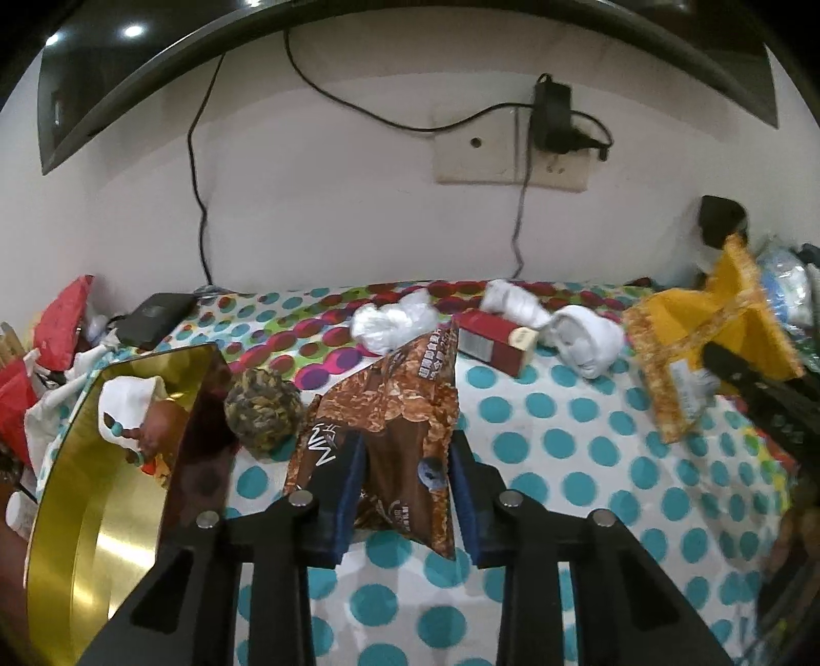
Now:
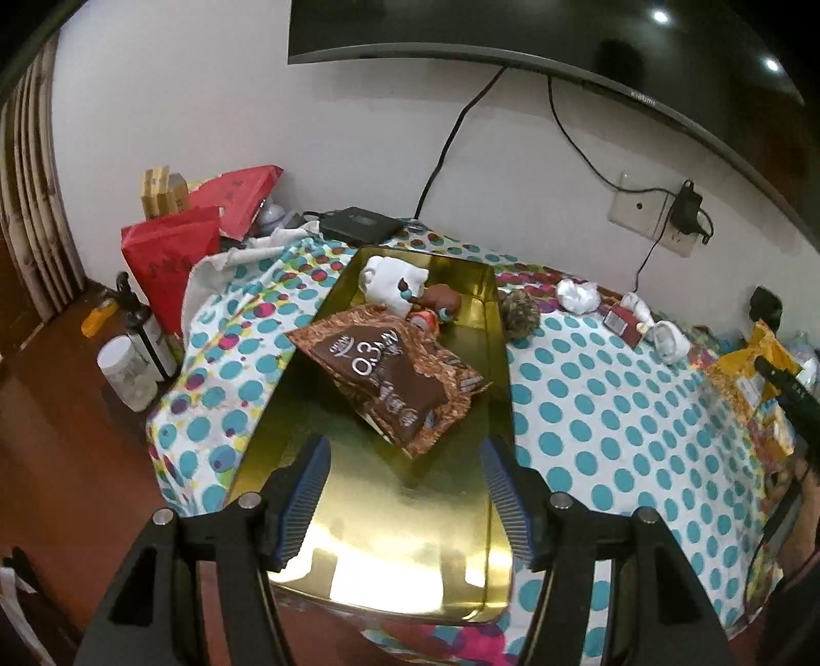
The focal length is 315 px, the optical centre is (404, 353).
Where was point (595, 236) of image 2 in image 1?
[426, 215]
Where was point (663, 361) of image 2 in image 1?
[581, 376]
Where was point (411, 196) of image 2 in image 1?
[195, 260]
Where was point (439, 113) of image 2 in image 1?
[184, 151]
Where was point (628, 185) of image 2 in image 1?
[447, 120]
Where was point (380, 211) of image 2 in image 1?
[179, 289]
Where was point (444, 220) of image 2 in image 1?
[235, 275]
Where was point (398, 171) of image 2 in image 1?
[174, 237]
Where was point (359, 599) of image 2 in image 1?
out of view
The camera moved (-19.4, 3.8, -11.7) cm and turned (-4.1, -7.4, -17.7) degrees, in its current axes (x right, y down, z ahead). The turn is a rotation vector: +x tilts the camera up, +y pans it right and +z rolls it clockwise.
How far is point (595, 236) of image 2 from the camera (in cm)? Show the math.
Match in image 1: (426, 215)
Lens distortion: too large to triangulate
Depth by eye ≈ 40.7 cm
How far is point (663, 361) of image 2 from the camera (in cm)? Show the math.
Match in image 1: (581, 376)
Lens distortion: too large to triangulate
Depth by eye ≈ 32.3 cm
